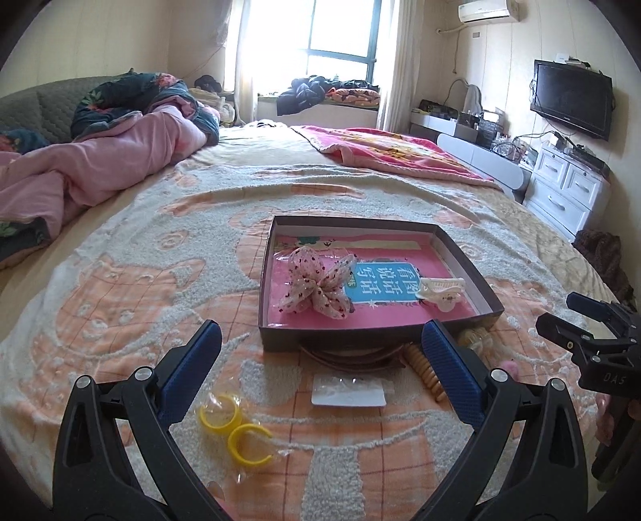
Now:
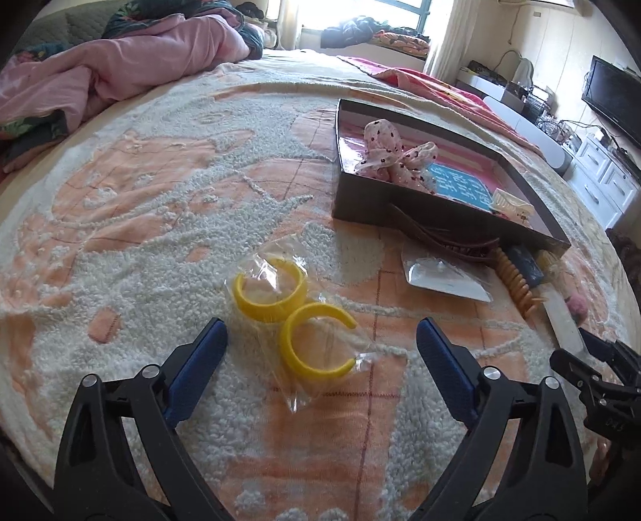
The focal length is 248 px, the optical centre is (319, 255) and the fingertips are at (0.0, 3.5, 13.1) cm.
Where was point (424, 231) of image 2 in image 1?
[330, 361]
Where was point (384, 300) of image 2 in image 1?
[298, 414]
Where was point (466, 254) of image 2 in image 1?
[373, 366]
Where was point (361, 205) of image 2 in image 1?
[281, 346]
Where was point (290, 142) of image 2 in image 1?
[233, 274]
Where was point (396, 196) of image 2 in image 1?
[305, 337]
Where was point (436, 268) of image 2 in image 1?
[342, 383]
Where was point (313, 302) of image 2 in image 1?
[246, 422]
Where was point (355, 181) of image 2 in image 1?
[273, 332]
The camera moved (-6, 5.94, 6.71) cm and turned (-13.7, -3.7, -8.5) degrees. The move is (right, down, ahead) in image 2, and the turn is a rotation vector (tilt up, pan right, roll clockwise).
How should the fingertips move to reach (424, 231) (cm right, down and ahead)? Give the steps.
Match in image 1: (330, 361)
Lens distortion: too large to triangulate
Depth ≈ 15.8 cm
Right of the camera ≈ 7.2 cm
Down from the camera ≈ -1.7 cm
From the fingertips = (right, down, depth) − fingertips = (7.2, -1.7, 15.8) − (0.0, 3.5, 13.1) = (7.2, -5.2, 2.7) cm
Would the fingertips close on that exact spot? no
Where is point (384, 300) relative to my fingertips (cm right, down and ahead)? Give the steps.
Match in image 1: (298, 414)
Lens distortion: too large to triangulate
Depth ≈ 13.9 cm
Right of the camera ≈ 3.8 cm
Down from the camera ≈ 2.6 cm
From the fingertips = (right, down, depth) − fingertips = (3.8, 2.6, 13.9) − (0.0, 3.5, 13.1) = (3.8, -0.9, 0.8) cm
Would the fingertips close on that exact spot? maybe
